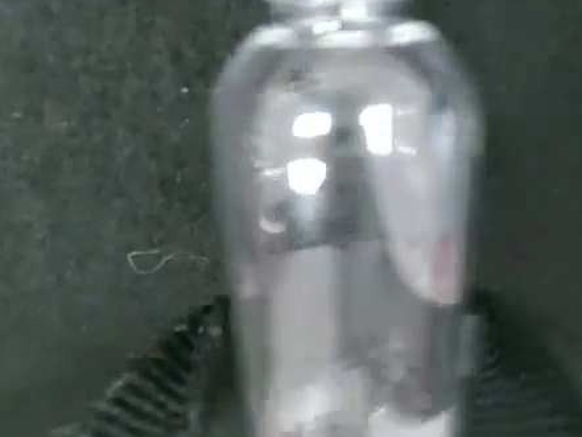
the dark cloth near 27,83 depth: 12.5 centimeters
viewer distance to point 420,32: 11.5 centimeters
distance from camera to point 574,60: 11.9 centimeters
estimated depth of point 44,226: 13.8 centimeters
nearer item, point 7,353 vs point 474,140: point 474,140
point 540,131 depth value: 12.6 centimeters
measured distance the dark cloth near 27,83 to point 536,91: 10.4 centimeters
